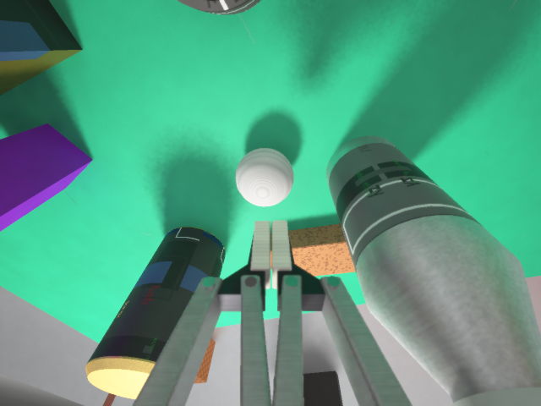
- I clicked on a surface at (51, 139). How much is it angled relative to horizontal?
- 90°
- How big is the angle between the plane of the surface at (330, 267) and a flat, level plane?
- 0°
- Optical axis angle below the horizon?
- 55°
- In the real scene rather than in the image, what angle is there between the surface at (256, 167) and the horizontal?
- 49°
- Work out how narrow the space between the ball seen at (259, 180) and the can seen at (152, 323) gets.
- 71 millimetres
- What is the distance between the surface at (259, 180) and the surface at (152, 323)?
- 115 millimetres
